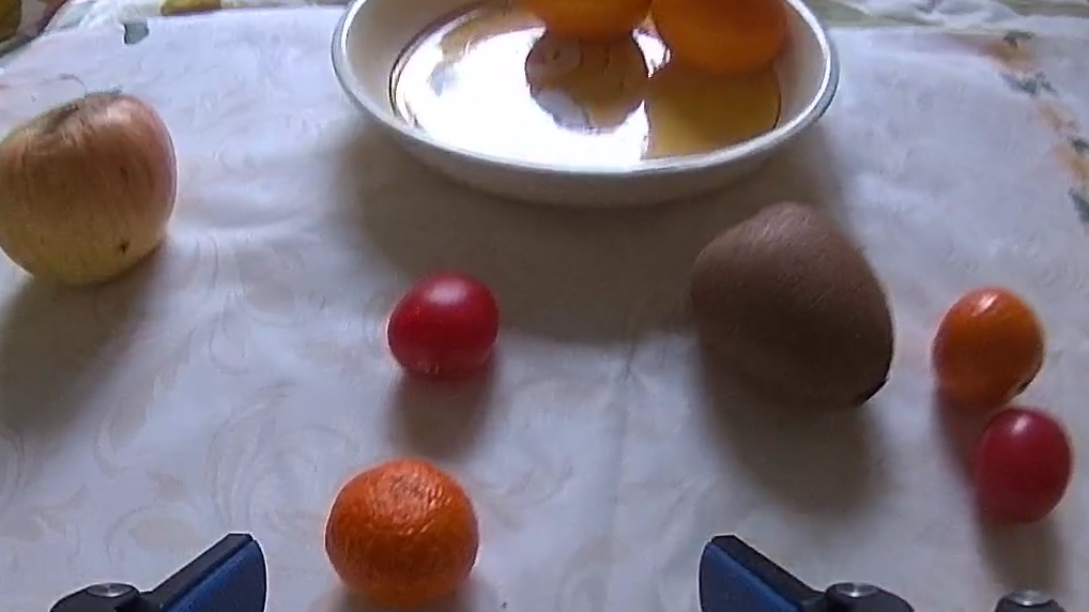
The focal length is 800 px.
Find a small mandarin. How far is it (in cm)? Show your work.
Location: (400, 532)
Edge pixels: (324, 534), (479, 534)
Apparent size = 479 − 324 = 155 px
Physical size ≈ 3.6 cm
Distance from the camera = focal length × physical size / apparent size = 800 × 3.6 / 155 = 18.6 cm
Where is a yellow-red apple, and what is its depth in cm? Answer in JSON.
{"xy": [79, 187], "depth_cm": 22.9}
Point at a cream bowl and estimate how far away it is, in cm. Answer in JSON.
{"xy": [681, 170], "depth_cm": 23.2}
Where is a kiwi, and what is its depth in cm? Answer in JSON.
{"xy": [788, 303], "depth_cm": 20.1}
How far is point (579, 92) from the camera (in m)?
0.309
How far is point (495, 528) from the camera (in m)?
0.203
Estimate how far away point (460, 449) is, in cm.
21.8
